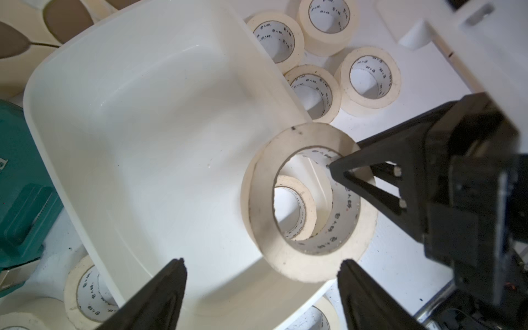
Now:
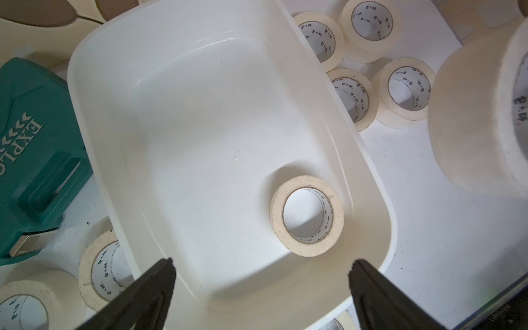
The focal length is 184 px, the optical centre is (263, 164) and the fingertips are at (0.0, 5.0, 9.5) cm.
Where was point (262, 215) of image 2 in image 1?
[239, 218]
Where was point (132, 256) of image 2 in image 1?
[110, 278]
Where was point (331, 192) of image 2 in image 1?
[302, 188]
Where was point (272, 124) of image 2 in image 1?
[240, 129]
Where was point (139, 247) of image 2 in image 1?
[117, 267]
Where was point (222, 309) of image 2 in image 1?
[209, 313]
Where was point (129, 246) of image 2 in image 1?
[106, 268]
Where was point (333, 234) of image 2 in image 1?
[307, 229]
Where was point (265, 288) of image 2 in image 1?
[248, 287]
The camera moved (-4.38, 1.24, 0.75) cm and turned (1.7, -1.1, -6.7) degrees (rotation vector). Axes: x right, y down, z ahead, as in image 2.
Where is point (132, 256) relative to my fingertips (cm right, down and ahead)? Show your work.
Same point in image 1: (110, 278)
Lens distortion: small
Corrected for the turn = (110, 278) rotated by (-1.7, 1.1, 6.7) degrees = (101, 265)
Disparity in x = 101 - 132 = -31 px
Pixels from centre = 101 - 263 = -162 px
Depth = (focal length * move right - pixels from centre * move ahead) / disparity = (184 * (-4.38) - (-162) * 0.75) / (-31) = (-805.92 - (-121.5)) / (-31) = -684.42 / (-31) = 22.1 cm
Right of the camera ≈ -15.7 cm
Down from the camera ≈ 10.4 cm
From the fingertips = (right, down, depth) - fingertips = (-15.7, 10.4, 22.1) - (0.0, 5.0, 9.5) = (-15.7, 5.4, 12.6) cm
Between the fingers? no
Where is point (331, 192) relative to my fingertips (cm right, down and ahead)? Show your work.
Same point in image 1: (302, 188)
Lens distortion: small
Corrected for the turn = (302, 188) rotated by (-1.7, 1.1, 6.7) degrees = (302, 198)
Disparity in x = 302 - 331 = -29 px
Pixels from centre = 302 - 263 = 39 px
Depth = (focal length * move right - pixels from centre * move ahead) / disparity = (184 * (-4.38) - 39 * 0.75) / (-29) = (-805.92 - 29.25) / (-29) = -835.17 / (-29) = 28.8 cm
Right of the camera ≈ 10.7 cm
Down from the camera ≈ 4.1 cm
From the fingertips = (right, down, depth) - fingertips = (10.7, 4.1, 28.8) - (0.0, 5.0, 9.5) = (10.7, -0.9, 19.3) cm
Between the fingers? no
